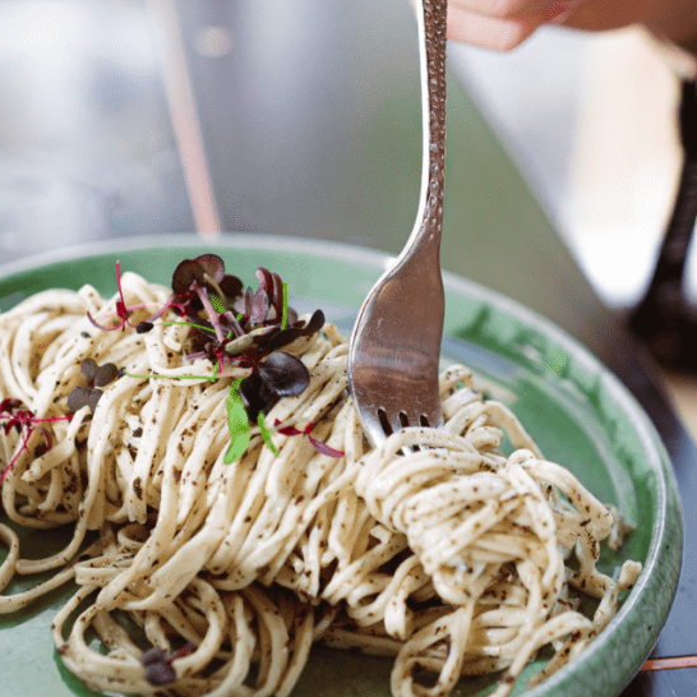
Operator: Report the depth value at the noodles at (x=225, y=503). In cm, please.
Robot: I'd estimate 37.3 cm.
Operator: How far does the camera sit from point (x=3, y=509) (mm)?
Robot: Depth: 406 mm.
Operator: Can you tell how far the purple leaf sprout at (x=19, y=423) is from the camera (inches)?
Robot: Maybe 15.7 in.
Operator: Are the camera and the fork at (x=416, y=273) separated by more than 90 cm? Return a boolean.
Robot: False
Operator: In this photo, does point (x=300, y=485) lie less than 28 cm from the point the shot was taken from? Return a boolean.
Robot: False
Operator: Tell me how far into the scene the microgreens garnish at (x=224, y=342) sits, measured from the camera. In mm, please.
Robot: I'd say 392 mm.
